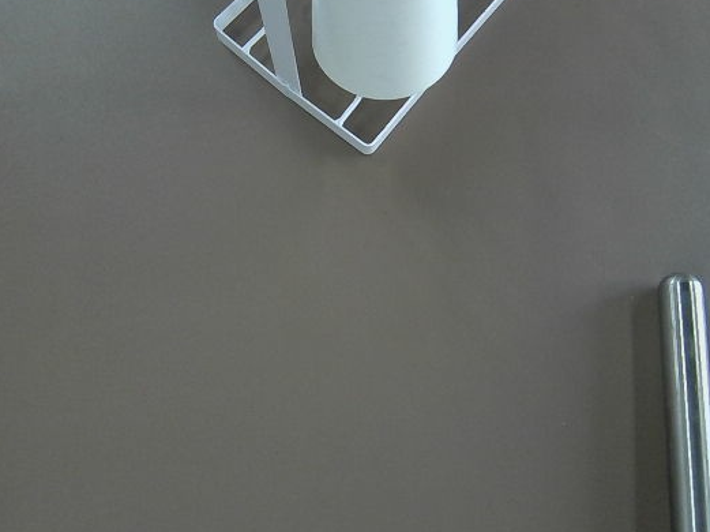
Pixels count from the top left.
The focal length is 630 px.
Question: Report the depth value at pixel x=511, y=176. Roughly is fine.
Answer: About 16 in

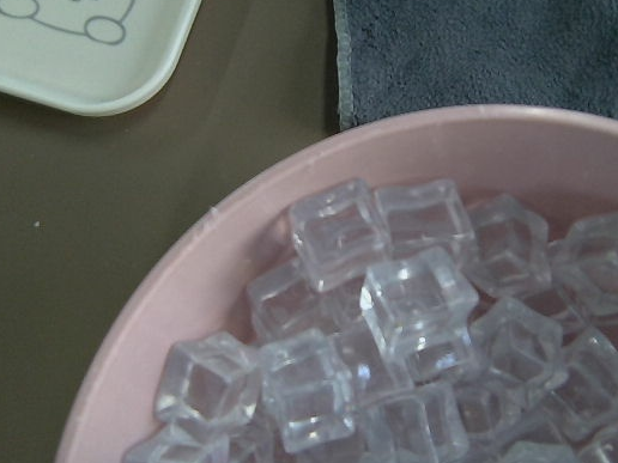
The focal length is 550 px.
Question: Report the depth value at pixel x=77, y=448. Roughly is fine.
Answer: About 5 in

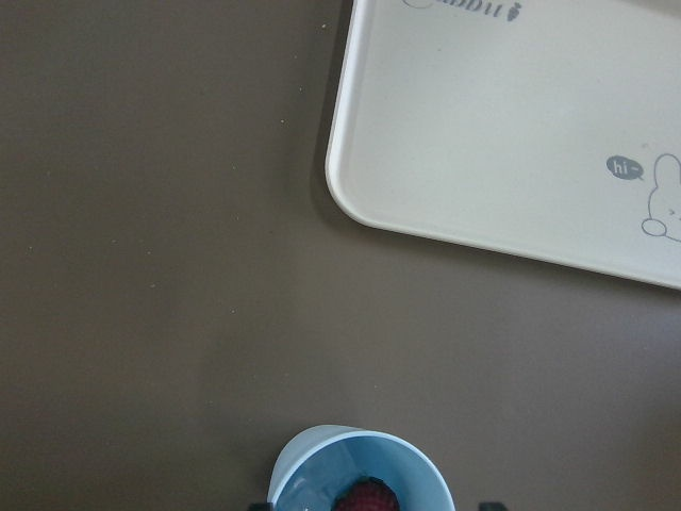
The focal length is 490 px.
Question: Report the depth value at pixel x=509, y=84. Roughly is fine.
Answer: About 13 in

